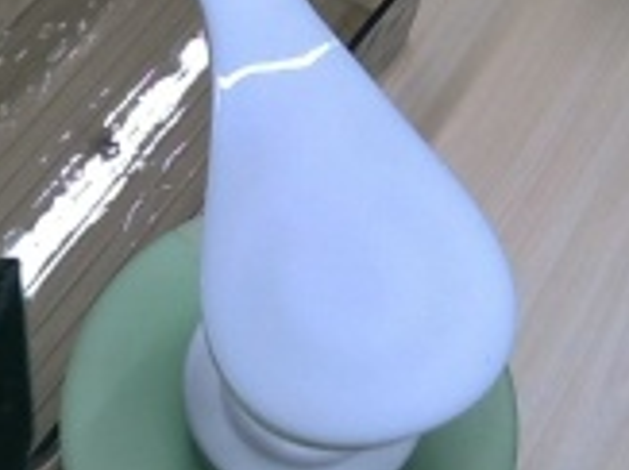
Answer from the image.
How far off is the surface at 546,159 from whoever took this picture?

approx. 37cm

Estimate the camera's range to the surface at 596,306.

approx. 35cm

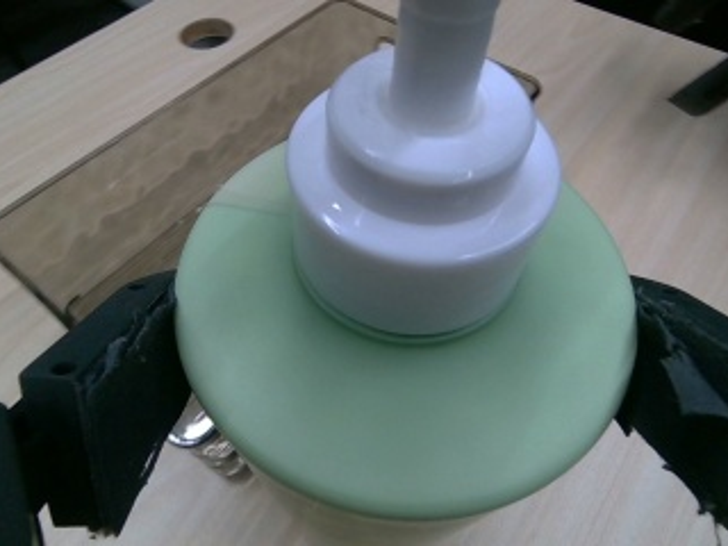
How far off is the surface at 342,492 from whoever took this picture?

approx. 7cm

Estimate the camera's range to the surface at 135,32.

approx. 44cm

